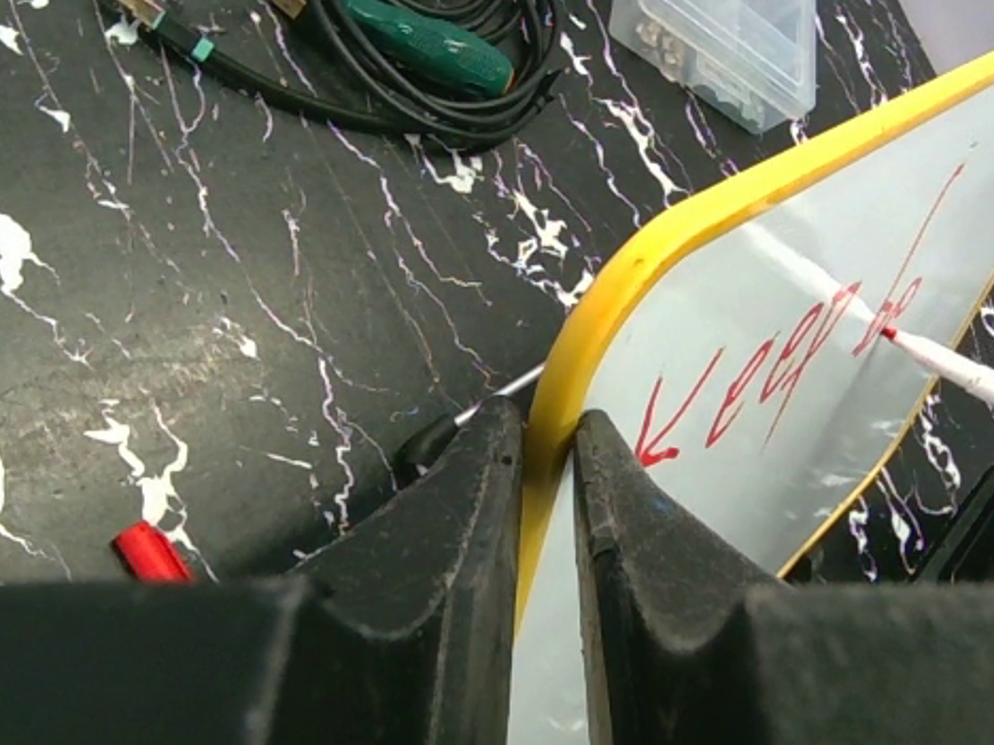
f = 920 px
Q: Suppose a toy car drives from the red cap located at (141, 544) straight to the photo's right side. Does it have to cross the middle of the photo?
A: yes
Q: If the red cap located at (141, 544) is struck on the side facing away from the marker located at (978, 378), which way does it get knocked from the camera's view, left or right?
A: right
